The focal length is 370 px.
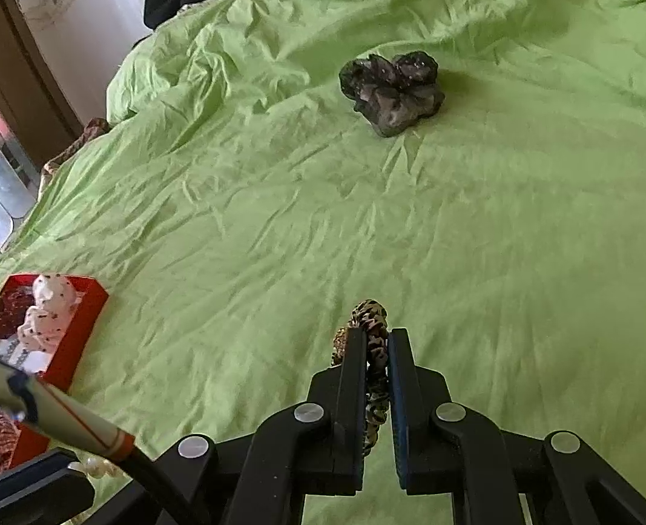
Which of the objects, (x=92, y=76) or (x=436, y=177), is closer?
(x=436, y=177)

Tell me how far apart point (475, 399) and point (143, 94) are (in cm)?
71.4

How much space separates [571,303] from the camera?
156 millimetres

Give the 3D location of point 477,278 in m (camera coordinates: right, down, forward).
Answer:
(0.084, 0.010, 0.190)

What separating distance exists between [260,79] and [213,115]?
0.10 metres

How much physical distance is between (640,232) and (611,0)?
0.944ft

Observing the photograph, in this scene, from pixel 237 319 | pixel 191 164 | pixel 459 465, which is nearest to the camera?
pixel 459 465

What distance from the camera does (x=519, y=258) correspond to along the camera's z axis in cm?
18.6

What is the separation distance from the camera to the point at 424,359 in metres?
0.17

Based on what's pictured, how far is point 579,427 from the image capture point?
0.391 ft

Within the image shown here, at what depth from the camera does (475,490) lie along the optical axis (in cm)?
5.6

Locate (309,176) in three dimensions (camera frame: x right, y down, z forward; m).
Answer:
(-0.012, -0.074, 0.315)

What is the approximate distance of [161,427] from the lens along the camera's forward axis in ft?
0.67

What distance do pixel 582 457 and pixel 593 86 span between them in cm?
33.9

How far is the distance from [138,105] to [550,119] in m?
0.68

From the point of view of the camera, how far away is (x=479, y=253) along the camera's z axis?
0.656ft

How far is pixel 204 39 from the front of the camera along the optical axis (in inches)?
19.90

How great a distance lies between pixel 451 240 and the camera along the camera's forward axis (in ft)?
0.70

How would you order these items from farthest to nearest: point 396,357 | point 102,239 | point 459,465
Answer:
point 102,239 → point 396,357 → point 459,465

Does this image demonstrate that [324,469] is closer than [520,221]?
Yes

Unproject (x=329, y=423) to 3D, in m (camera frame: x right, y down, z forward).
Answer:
(0.001, 0.037, 0.081)

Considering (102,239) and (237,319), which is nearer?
(237,319)

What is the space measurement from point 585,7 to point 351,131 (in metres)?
0.30
